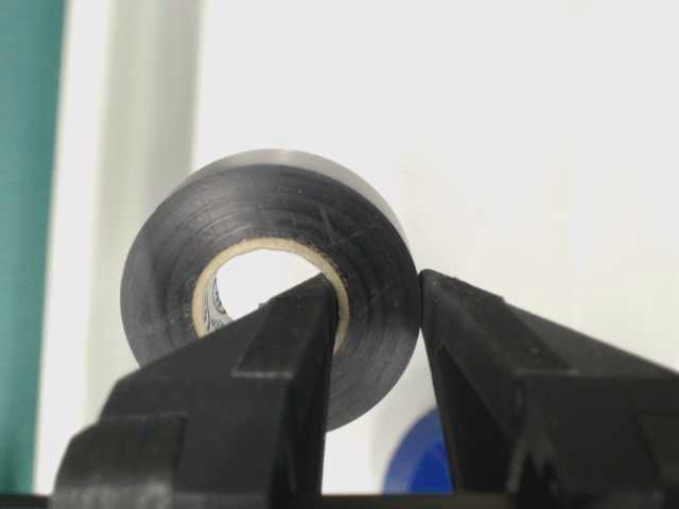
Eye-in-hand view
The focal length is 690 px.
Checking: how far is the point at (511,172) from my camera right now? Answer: 27.8 centimeters.
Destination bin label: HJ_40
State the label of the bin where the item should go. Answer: The item should go in the bin labelled HJ_40.
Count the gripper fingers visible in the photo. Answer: There are two gripper fingers visible.
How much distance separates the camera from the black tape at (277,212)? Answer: 15.1 centimeters.
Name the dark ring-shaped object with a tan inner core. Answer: A roll of black tape
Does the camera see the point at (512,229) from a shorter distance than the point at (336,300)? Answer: No.
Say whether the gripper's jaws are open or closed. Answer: Partly open
